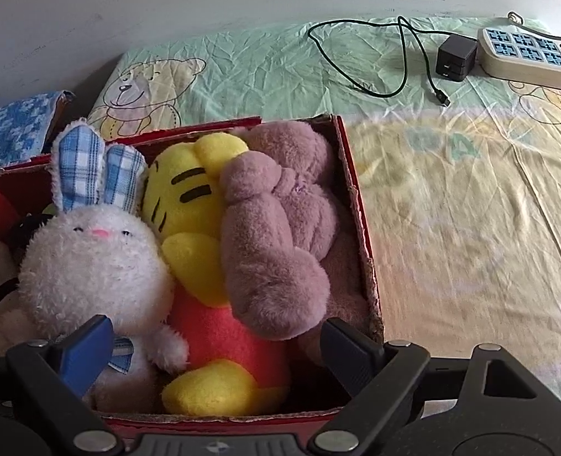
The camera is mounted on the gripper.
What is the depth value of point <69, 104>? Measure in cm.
72.5 cm
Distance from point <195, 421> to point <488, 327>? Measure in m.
0.247 m
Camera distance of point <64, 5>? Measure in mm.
562 mm
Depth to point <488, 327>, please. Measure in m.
0.299 m
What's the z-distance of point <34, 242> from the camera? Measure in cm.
17.4 cm
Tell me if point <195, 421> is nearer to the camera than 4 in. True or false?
false
